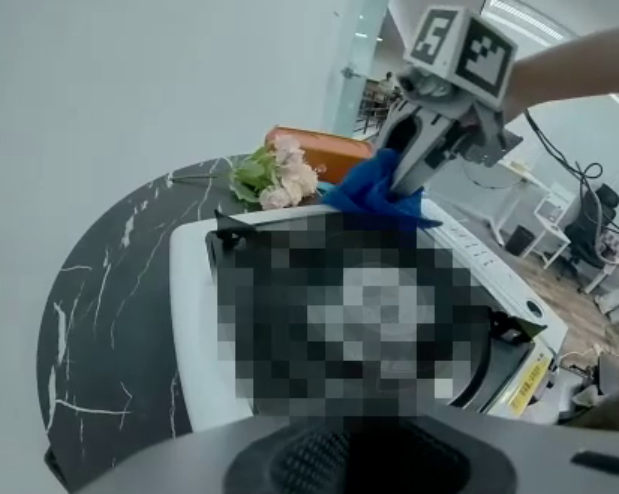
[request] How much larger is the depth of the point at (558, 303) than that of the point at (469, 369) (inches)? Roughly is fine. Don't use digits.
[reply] Forty-seven inches.
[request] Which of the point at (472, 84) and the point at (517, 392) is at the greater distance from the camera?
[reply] The point at (472, 84).
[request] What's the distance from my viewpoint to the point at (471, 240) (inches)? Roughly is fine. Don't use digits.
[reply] Nine inches.
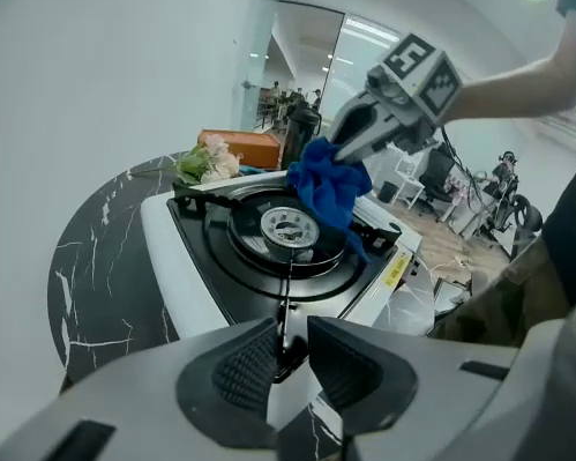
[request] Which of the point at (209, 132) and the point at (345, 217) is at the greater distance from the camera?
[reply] The point at (209, 132).
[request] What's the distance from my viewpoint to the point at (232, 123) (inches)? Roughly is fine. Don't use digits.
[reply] Sixty-six inches.
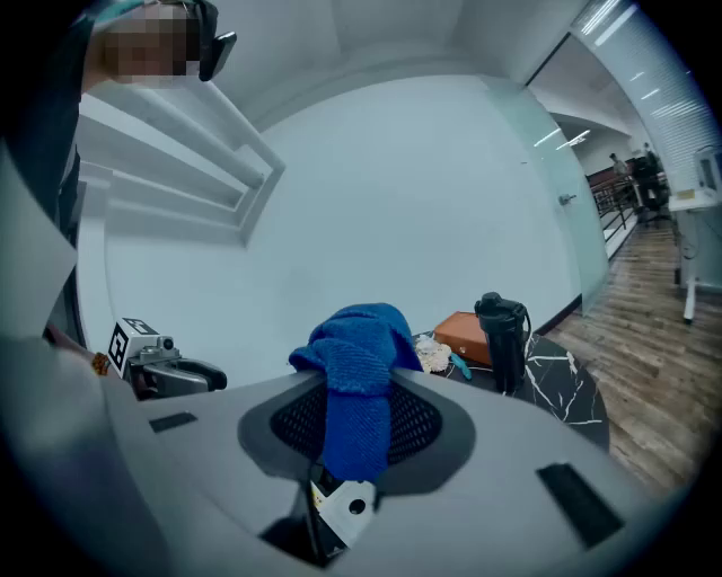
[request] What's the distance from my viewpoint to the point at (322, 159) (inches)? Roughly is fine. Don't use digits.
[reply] Forty inches.
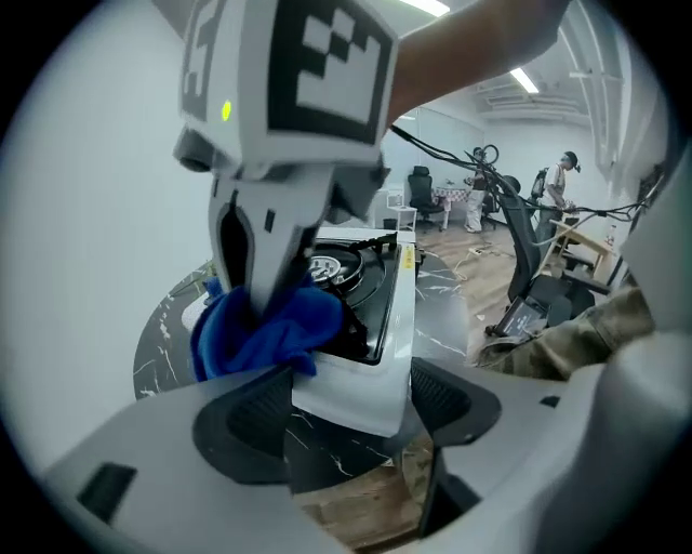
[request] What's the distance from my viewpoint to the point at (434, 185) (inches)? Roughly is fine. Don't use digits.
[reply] One hundred twelve inches.
